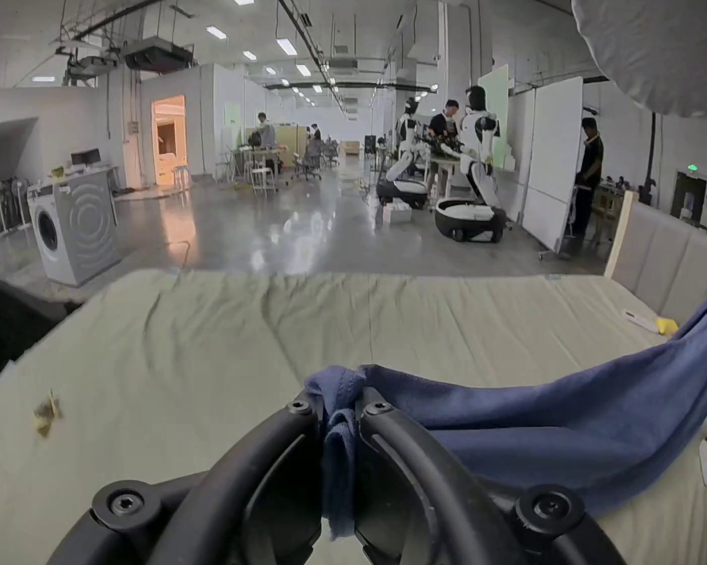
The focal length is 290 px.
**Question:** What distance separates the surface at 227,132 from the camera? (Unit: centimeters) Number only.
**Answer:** 591.9

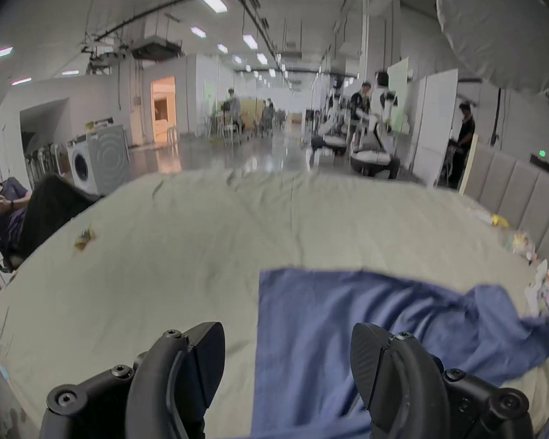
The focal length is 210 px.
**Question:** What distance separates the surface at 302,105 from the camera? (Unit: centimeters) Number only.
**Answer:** 629.8

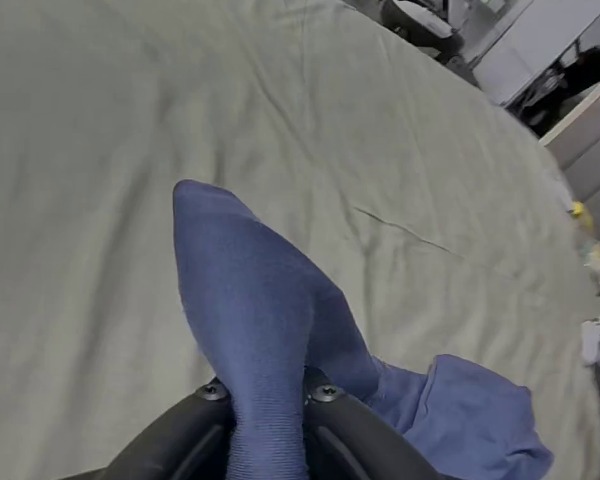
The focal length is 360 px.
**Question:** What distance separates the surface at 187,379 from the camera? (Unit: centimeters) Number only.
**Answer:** 22.6

